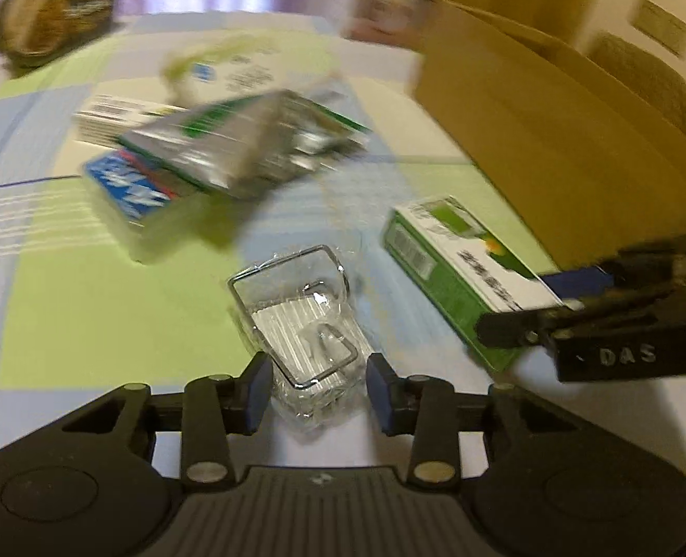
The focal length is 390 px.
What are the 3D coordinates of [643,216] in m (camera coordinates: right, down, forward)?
(0.202, -0.039, 0.200)

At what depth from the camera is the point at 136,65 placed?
1.173 feet

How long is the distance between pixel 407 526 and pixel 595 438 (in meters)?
0.045

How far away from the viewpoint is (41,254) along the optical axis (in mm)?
189

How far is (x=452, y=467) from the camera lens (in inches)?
2.50

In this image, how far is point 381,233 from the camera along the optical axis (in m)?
0.264

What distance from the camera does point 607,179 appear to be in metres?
0.221

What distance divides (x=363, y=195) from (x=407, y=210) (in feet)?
0.197

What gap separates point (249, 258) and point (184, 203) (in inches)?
2.01

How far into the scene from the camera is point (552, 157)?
0.870ft

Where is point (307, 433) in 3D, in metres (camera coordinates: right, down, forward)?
(-0.016, 0.072, 0.169)

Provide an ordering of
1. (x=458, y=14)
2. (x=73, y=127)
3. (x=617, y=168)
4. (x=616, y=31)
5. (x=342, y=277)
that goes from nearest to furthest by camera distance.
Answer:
(x=342, y=277) → (x=617, y=168) → (x=73, y=127) → (x=458, y=14) → (x=616, y=31)

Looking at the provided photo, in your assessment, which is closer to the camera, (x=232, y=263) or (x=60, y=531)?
(x=60, y=531)

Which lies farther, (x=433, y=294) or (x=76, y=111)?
(x=76, y=111)

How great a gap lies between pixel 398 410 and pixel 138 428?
0.212 ft

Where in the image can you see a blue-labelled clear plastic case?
(136, 191)

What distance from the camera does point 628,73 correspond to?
622 millimetres

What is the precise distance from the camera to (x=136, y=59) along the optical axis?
0.368 metres
